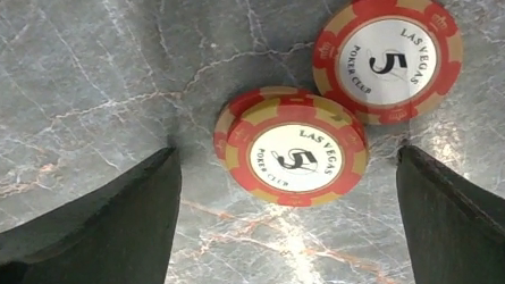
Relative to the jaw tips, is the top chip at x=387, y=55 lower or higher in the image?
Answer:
Higher.
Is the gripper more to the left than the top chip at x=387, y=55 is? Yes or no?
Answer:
Yes.
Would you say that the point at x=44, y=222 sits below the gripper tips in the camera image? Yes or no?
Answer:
Yes.
